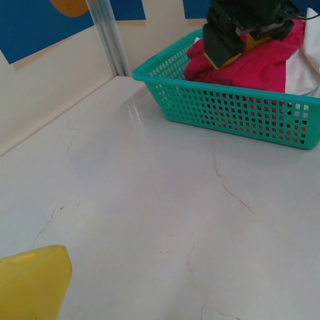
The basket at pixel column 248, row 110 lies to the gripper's right.
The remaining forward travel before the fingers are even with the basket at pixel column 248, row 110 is 31.3 cm.
